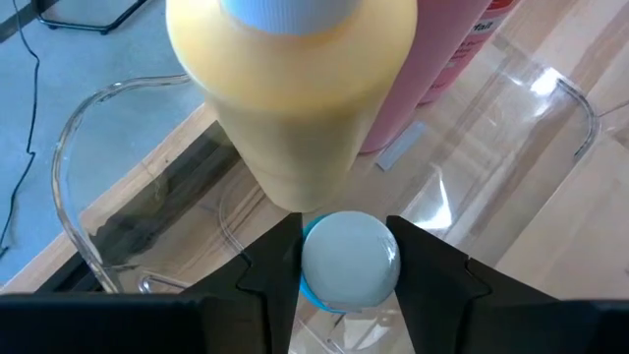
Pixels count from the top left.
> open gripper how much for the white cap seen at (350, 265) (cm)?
Around 2.6 centimeters.
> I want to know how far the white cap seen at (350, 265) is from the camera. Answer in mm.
Around 82 millimeters.
